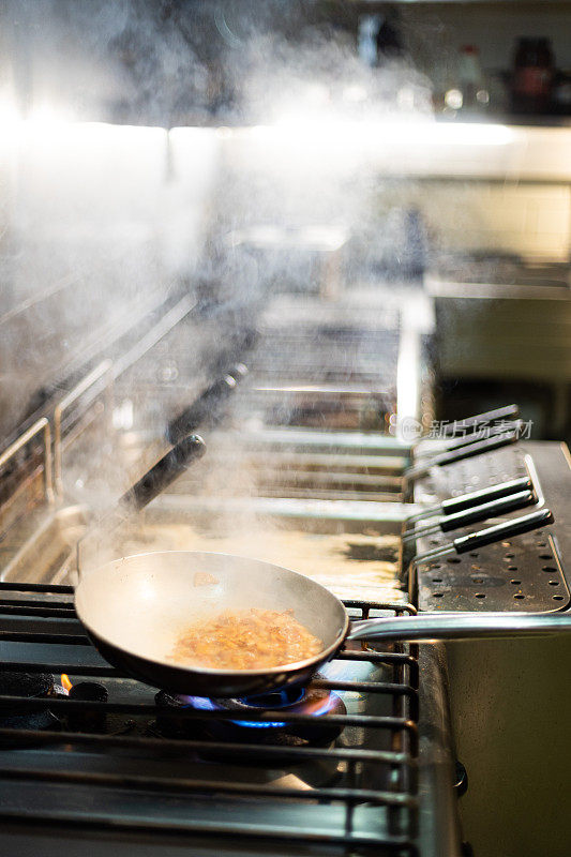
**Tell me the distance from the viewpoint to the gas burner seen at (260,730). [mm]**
Approximately 1288 mm.

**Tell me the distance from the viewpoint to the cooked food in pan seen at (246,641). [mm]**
Approximately 1352 mm.

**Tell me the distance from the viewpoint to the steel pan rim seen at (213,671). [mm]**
Approximately 1218 mm.

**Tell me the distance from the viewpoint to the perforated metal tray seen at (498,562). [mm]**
Approximately 1714 mm.

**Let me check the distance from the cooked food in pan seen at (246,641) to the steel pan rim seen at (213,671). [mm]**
That's roughly 137 mm.

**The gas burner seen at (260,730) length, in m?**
About 0.193 m, I think.

